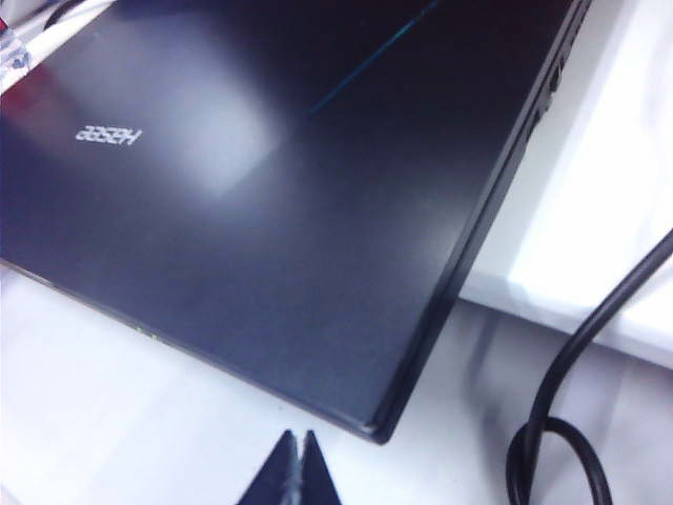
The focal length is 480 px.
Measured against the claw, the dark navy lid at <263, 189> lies left.
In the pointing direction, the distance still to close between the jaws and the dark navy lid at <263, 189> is 9.2 centimeters.
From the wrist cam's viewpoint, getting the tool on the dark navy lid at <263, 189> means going up.
